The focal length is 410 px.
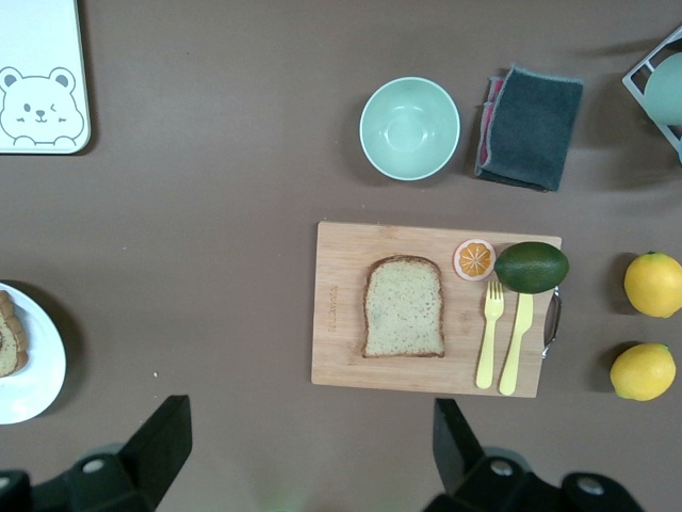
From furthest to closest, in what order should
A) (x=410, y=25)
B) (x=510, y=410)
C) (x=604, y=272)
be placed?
(x=510, y=410), (x=604, y=272), (x=410, y=25)

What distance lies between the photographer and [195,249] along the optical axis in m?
0.587

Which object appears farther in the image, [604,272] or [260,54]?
[604,272]

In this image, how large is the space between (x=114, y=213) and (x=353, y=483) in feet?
1.791

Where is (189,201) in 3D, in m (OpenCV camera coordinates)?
(-0.216, -0.079, 0.574)

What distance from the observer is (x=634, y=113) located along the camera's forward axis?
1.739 ft

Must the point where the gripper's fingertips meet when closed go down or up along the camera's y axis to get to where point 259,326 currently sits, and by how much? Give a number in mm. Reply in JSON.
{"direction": "down", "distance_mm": 42}

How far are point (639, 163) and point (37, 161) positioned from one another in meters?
0.822

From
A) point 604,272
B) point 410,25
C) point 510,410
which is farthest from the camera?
point 510,410

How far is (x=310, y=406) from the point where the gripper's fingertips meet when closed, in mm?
495

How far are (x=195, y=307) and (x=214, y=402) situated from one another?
0.504ft

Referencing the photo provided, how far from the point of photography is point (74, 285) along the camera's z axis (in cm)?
60.6

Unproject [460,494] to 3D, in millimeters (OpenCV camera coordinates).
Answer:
(27, 54, 94)

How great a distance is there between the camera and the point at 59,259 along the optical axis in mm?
599

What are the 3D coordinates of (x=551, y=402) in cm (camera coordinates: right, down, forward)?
(31.0, 21.6, 61.1)

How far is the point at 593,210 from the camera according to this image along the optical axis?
1.822 feet

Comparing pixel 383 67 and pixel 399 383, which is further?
pixel 399 383

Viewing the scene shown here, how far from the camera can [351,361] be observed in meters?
0.596

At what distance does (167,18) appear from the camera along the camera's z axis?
0.529 meters

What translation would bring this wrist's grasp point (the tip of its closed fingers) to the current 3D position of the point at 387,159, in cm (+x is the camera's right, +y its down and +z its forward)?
(6.7, -18.6, 36.7)

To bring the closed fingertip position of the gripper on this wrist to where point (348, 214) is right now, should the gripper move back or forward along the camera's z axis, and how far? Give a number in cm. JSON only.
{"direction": "forward", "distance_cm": 40.6}

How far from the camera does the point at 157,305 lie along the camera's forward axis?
23.87 inches

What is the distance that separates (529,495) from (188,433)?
0.112 meters

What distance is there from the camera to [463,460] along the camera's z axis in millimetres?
113

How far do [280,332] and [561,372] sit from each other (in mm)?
416

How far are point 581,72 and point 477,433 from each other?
0.526 metres
